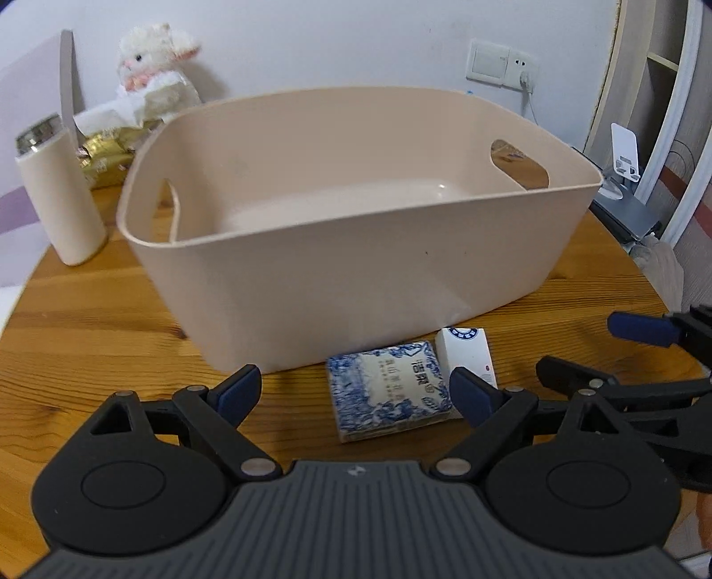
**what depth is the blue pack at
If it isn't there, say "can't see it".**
0.173 metres

